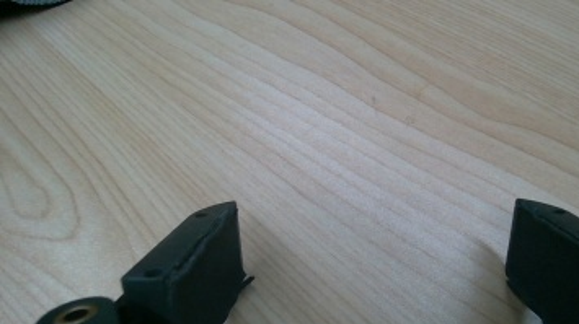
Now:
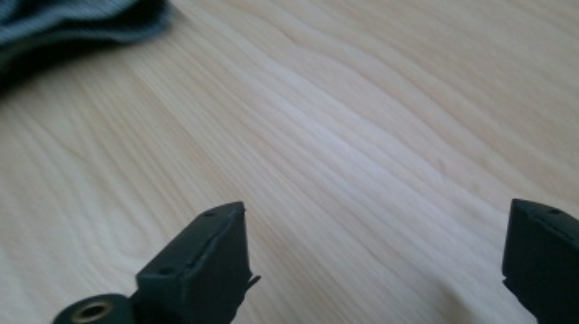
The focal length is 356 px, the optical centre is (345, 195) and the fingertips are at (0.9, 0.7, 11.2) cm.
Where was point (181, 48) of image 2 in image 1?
[96, 10]
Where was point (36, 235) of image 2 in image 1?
out of view
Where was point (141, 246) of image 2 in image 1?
[42, 207]
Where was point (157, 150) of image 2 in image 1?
[65, 110]
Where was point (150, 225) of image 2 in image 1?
[54, 185]
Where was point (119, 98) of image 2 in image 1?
[23, 61]
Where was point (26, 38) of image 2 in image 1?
out of view
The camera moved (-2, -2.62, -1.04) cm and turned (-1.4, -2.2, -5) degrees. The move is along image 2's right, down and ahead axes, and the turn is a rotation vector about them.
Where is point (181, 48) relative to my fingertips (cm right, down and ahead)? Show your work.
Match in image 1: (96, 10)
Lens distortion: small
Without the rotation = (96, 10) rotated by (1.4, 2.2, 5) degrees = (130, -17)
Disparity in y = -17 - 48 = -65 px
Pixels from centre = -17 - 195 = -212 px
Depth = (focal length * move down - pixels from centre * move ahead) / disparity = (356 * (-2.62) - (-212) * (-1.04)) / (-65) = (-932.72 - 220.48) / (-65) = -1153.2 / (-65) = 17.7 cm
Right of the camera = (x - centre x) * depth / focal length = (181 - 345) * 17.7 / 356 = -8.2 cm
Down from the camera = (y - centre y) * depth / focal length = (48 - 195) * 17.7 / 356 = -7.3 cm
From the fingertips = (right, down, depth) - fingertips = (-8.2, -7.3, 17.7) - (0.9, 0.7, 11.2) = (-9.1, -8.0, 6.5) cm
Between the fingers? no
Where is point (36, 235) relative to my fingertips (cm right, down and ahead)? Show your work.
Match in image 1: out of view, so can't triangulate
Estimated depth: about 12.9 cm
Right of the camera = (x - centre x) * depth / focal length = (36 - 345) * 12.9 / 356 = -11.2 cm
Down from the camera = (y - centre y) * depth / focal length = (235 - 195) * 12.9 / 356 = 1.4 cm
From the fingertips = (right, down, depth) - fingertips = (-11.2, 1.4, 12.9) - (0.9, 0.7, 11.2) = (-12.1, 0.7, 1.7) cm
Between the fingers? no
